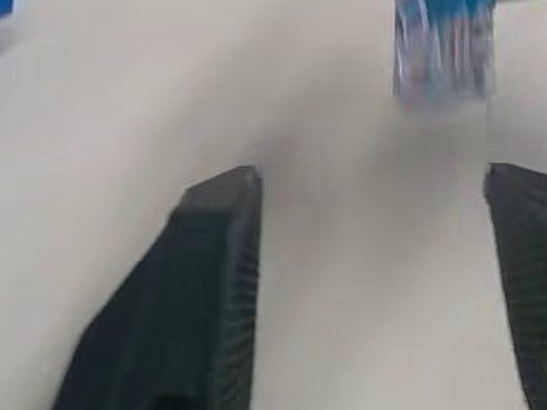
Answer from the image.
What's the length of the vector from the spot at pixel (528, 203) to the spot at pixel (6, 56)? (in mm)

Roughly 206 mm in a straight line.

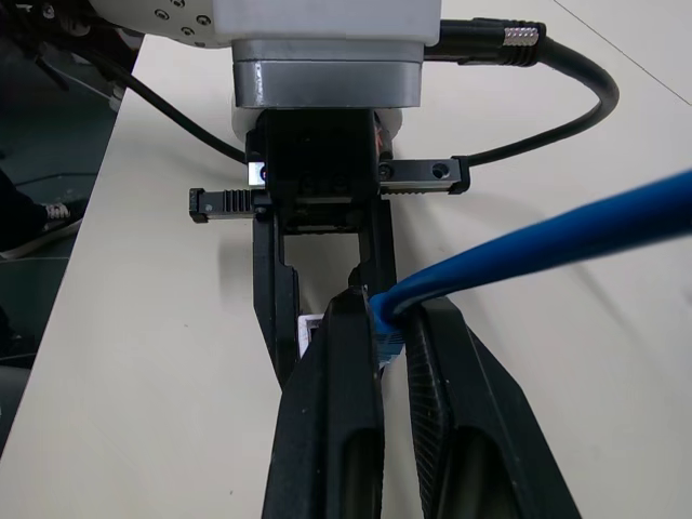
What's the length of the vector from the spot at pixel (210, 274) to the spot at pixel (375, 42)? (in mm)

Roughly 143 mm in a straight line.

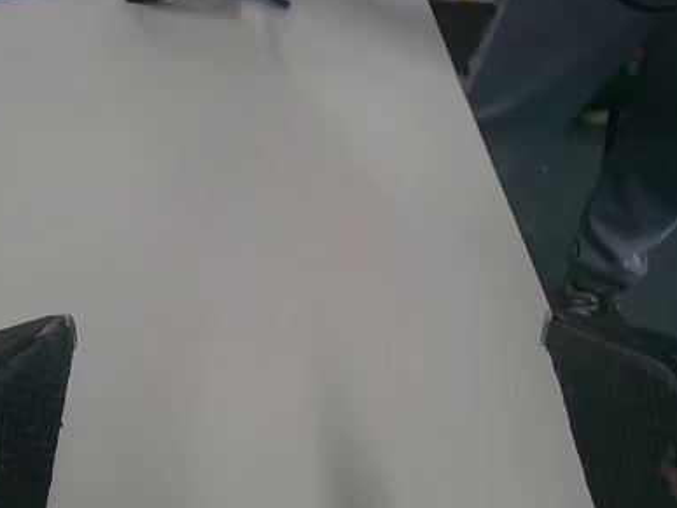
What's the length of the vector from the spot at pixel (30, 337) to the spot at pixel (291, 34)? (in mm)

Roughly 382 mm in a straight line.

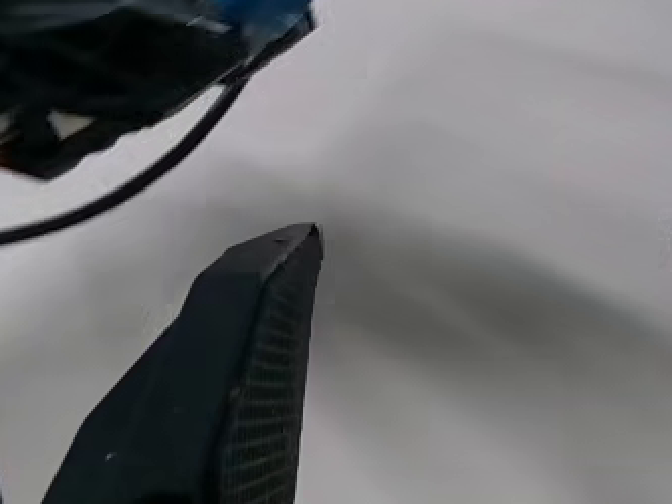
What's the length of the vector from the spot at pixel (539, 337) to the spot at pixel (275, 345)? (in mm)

Roughly 146 mm in a straight line.

